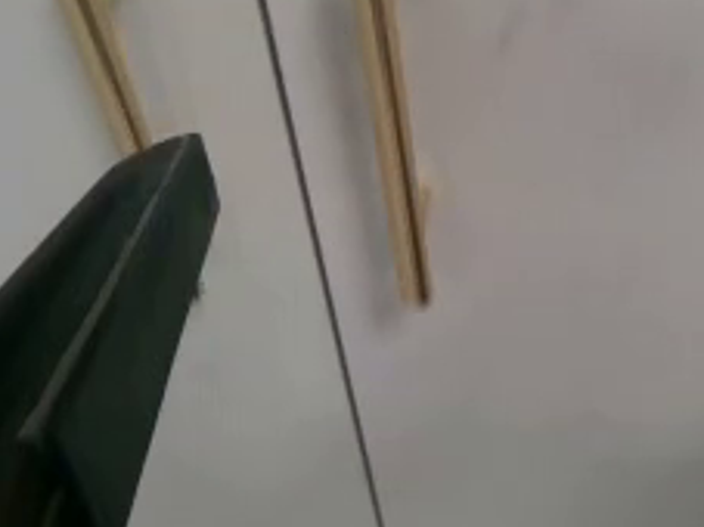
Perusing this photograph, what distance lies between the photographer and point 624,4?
10.72 inches

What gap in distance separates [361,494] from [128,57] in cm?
27.4

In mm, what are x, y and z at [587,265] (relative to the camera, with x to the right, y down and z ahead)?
(86, 0, 360)

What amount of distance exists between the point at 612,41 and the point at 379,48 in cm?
6.8

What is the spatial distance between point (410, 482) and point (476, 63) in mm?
260

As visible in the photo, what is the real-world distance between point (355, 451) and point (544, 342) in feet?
0.399

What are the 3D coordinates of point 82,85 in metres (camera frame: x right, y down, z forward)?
(-0.080, -0.055, 0.321)

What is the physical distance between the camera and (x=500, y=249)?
358 millimetres

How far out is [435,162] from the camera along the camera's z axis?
32.8 cm

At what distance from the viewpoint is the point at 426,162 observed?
32.9cm

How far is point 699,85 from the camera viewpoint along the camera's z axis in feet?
0.952

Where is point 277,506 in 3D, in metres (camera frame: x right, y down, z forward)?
(-0.035, 0.122, 0.527)

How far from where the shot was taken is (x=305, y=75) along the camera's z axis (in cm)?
30.8

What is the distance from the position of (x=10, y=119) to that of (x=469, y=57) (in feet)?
0.486

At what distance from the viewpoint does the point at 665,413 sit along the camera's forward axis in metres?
0.428

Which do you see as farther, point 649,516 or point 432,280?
point 649,516

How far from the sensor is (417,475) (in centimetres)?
49.0

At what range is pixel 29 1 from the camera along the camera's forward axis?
0.299 meters

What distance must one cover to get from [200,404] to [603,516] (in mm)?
208

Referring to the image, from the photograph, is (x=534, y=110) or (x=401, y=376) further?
(x=401, y=376)
